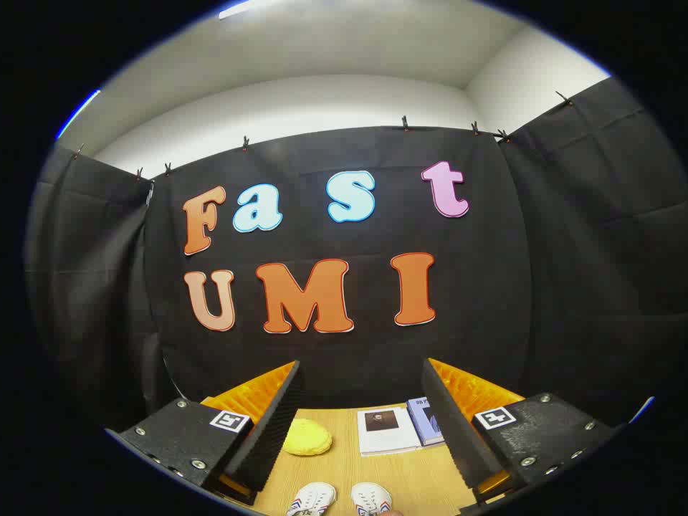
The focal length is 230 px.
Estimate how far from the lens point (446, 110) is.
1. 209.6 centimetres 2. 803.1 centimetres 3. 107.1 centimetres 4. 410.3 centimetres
3. 107.1 centimetres
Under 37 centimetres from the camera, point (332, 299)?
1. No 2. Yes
1. No
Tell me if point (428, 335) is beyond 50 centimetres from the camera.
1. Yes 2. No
1. Yes
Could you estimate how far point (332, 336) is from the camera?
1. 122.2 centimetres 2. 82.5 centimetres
2. 82.5 centimetres
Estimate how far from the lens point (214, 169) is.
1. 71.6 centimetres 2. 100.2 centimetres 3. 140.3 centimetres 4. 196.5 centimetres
2. 100.2 centimetres
